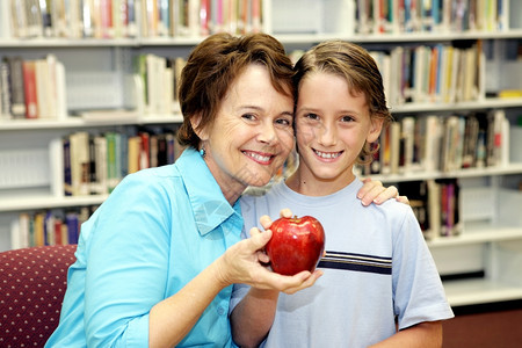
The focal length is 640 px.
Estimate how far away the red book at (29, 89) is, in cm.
317.2
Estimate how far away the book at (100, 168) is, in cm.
330.3
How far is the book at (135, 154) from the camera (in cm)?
334.8
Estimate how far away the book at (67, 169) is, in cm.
327.9
